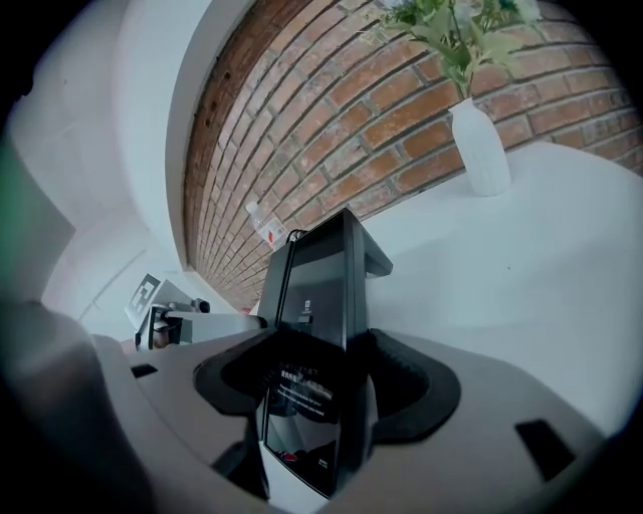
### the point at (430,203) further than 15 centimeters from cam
yes

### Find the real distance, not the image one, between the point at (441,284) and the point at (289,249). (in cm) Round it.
16 centimeters

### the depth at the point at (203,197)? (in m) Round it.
0.67 meters

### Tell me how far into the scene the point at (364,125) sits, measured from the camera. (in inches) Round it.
10 inches

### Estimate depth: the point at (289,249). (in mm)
151 millimeters

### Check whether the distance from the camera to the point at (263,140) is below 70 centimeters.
yes

